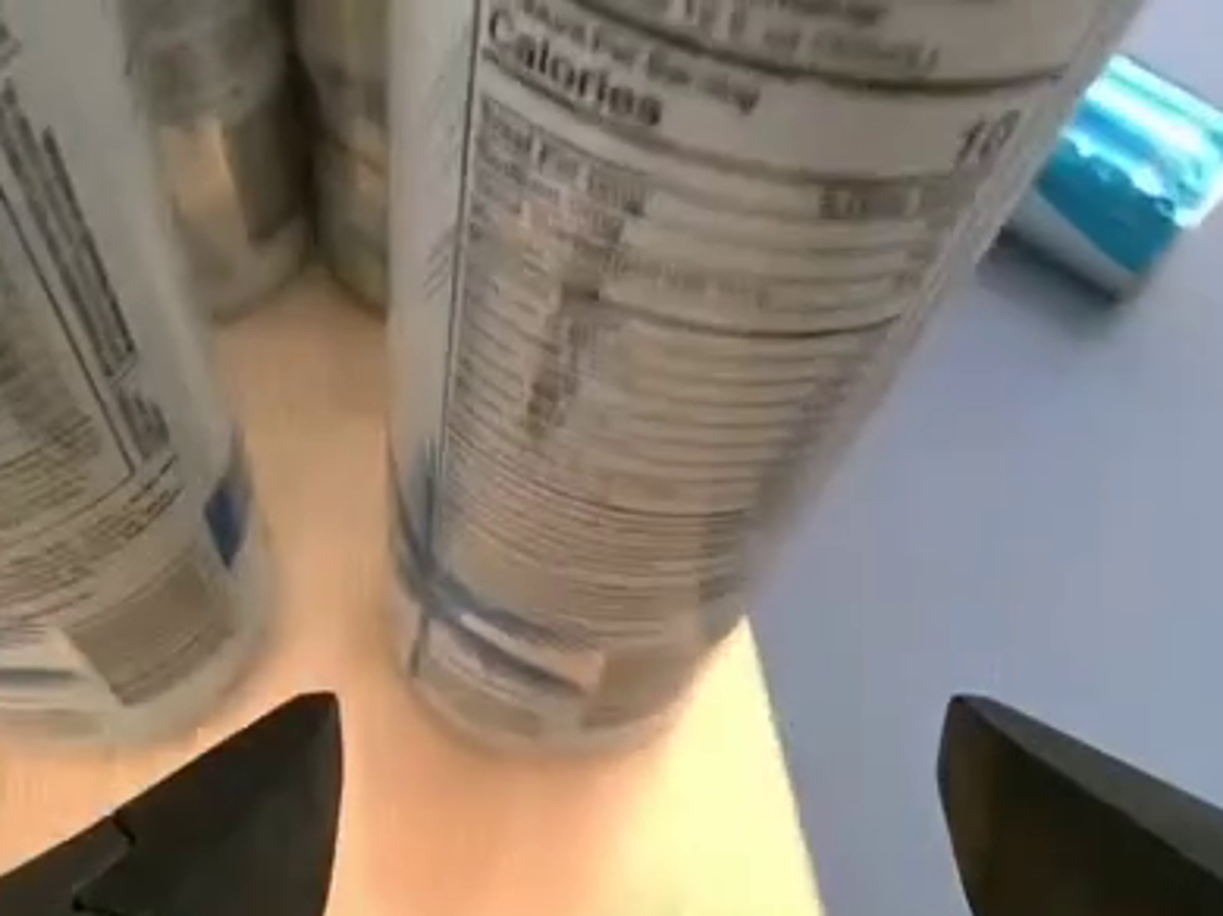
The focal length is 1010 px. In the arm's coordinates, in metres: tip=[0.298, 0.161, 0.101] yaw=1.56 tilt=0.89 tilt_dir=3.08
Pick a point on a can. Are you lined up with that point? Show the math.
Can: at (707, 177)
Where the gripper would land if lowered vertically: (610, 864)
Error right in the image ≈ -0.005 m (as if seen from straight overhead; perspective puts the point's pixel right of the landing spot)
Error up in the image ≈ 0.018 m
Image right, in the arm's axes = (cos(yaw), sin(yaw)) = (cos(1.56), sin(1.56)) = (0.011, 1.000)
Image up, in the arm's axes = (-sin(yaw), cos(yaw)) = (-1.000, 0.011)
Move = error right × image right + error up × image up = -0.005 × (0.011, 1.000) + 0.018 × (-1.000, 0.011) = (-0.018, -0.005) m
Goal = tip + move = (0.298, 0.161) + (-0.018, -0.005) = (0.280, 0.156) m
Distance to move = √((-0.018)² + (-0.005)²) = 0.019 m
Lined up (within 0.02 m)? 0.019 < 0.02, so yes
